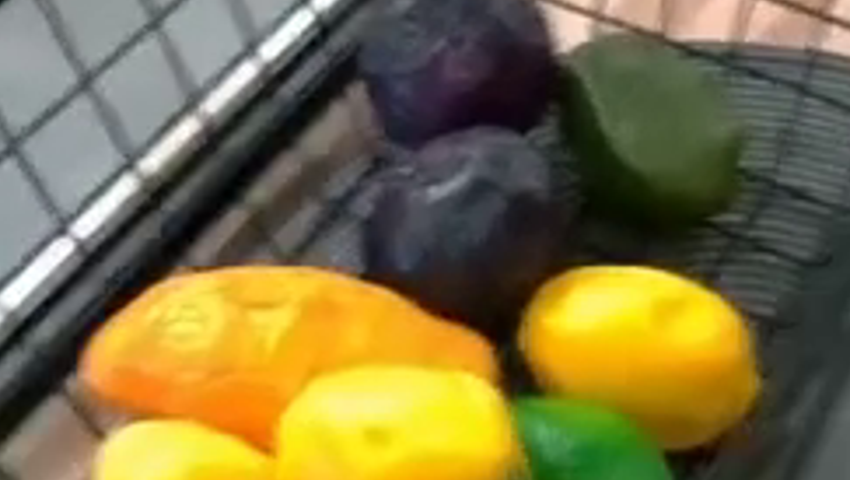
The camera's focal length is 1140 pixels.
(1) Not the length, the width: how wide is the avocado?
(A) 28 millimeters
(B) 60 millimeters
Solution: B
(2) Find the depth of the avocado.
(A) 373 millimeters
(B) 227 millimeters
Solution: A
